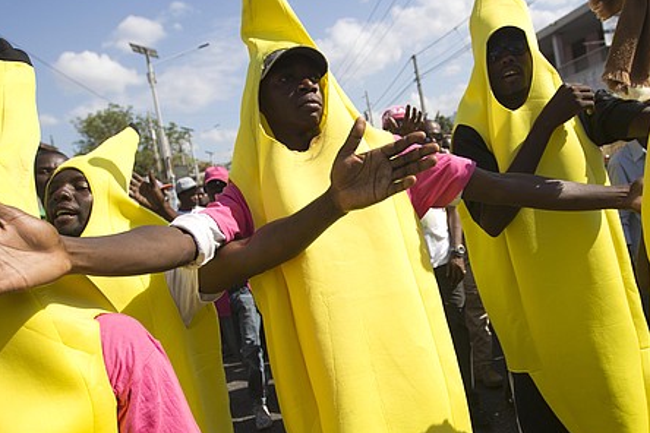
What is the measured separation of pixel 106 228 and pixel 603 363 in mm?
1899

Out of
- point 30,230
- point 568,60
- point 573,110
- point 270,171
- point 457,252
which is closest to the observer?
point 30,230

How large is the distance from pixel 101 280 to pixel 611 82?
6.99 feet

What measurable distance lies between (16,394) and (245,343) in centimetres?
421

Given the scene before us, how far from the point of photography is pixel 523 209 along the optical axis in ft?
7.04

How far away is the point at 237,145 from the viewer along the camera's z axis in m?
1.87

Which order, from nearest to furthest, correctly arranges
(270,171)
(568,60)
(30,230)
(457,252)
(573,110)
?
(30,230), (270,171), (573,110), (457,252), (568,60)

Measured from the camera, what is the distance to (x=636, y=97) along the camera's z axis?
2.30m

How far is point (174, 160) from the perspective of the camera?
47.4 meters

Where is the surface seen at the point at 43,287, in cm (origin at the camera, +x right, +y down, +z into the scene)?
(-60, 16, 128)

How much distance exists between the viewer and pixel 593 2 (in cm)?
245

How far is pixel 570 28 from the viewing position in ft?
80.6

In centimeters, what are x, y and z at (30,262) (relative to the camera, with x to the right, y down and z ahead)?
(-55, 9, 114)

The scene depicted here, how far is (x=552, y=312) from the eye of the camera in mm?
2078

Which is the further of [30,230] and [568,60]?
[568,60]

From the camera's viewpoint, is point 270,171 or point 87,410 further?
point 270,171

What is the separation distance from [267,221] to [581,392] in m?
1.36

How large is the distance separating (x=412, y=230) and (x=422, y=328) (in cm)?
32

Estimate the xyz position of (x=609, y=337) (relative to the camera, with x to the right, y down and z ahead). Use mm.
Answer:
(1088, 459, 2008)

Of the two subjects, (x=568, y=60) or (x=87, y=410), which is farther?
(x=568, y=60)

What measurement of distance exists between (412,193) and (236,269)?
63 cm

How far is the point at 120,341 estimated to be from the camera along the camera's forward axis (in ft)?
4.28

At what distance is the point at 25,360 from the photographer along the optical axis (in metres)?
1.15
